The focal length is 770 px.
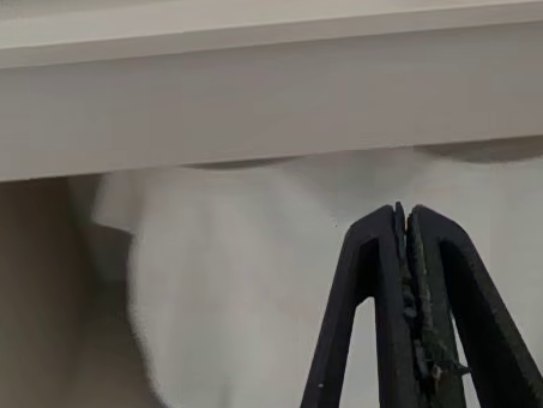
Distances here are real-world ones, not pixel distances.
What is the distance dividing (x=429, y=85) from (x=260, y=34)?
118mm

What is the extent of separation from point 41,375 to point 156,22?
49.2 centimetres

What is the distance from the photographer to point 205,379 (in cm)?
81.5

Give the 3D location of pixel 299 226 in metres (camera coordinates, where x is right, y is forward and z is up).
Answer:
(0.028, 0.723, -0.021)

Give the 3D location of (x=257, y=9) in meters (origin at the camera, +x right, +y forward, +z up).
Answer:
(-0.007, 0.526, 0.127)

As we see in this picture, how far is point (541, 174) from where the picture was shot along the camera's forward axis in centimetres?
68.3

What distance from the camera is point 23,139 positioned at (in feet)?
1.864

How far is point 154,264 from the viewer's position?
754 millimetres

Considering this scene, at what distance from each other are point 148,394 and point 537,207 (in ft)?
1.622

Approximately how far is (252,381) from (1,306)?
0.262m

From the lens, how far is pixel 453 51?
1.670ft

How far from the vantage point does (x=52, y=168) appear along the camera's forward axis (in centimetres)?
58.4

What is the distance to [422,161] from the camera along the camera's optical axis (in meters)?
0.694

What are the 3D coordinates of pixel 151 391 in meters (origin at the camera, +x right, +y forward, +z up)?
(-0.138, 0.912, -0.221)

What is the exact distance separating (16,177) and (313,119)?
0.225 m

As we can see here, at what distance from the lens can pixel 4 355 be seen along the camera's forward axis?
0.791m

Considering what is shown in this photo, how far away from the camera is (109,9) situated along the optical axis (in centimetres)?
55.5

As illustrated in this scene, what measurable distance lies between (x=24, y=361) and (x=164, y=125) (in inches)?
15.72
